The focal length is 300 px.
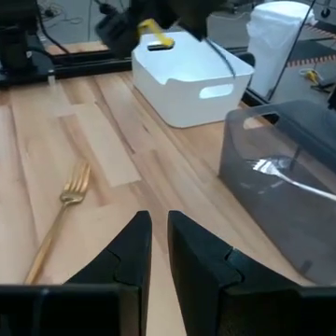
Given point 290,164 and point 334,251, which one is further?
point 290,164

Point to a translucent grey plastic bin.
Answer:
(323, 210)

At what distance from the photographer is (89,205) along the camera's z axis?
0.333 meters

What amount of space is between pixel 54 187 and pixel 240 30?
377.4 cm

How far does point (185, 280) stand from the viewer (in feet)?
0.288

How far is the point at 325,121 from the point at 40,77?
17.77 inches

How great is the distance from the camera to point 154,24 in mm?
315

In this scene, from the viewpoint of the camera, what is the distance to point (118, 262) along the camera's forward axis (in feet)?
0.219

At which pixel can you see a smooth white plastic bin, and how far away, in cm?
(190,83), 42.3 cm

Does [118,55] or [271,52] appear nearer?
[118,55]

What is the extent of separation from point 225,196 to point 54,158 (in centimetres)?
22.2

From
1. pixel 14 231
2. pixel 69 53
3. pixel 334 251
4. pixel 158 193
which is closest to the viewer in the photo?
pixel 334 251

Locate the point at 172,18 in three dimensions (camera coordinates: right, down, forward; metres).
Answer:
(0.004, -0.153, 0.311)

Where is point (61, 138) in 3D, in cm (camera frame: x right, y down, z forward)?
(-15.3, -4.2, 41.8)

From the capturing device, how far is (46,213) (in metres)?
0.316

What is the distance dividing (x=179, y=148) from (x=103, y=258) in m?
0.373

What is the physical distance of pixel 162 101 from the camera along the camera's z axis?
469 millimetres

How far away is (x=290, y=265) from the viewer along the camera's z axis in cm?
31.1

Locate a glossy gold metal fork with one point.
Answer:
[55,228]

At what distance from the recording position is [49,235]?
0.292 meters
